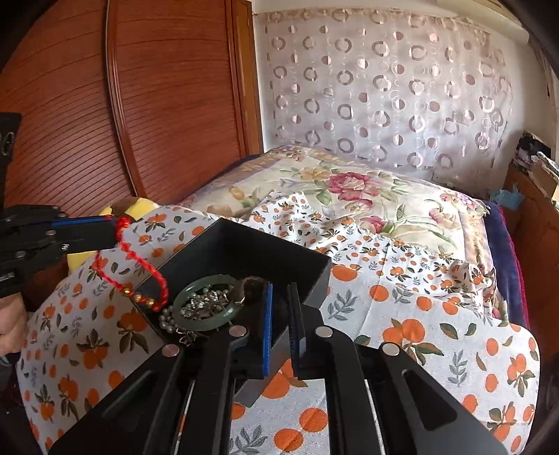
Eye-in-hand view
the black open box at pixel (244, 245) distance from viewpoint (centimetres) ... 21.5
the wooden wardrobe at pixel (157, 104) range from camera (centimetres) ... 67.9
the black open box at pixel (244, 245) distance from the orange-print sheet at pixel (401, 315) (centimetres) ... 17.2
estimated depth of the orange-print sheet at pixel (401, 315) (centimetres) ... 17.3
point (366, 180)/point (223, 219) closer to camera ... point (223, 219)
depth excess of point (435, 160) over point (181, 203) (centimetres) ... 56.0
